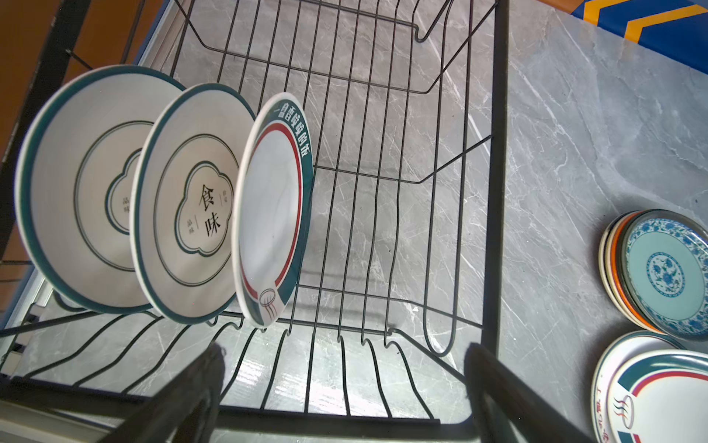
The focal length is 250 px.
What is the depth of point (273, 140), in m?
0.191
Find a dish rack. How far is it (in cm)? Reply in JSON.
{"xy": [396, 336], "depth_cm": 30.4}
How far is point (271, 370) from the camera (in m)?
0.282
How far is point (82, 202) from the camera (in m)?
0.163
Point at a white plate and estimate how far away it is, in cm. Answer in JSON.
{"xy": [274, 186], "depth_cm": 21.4}
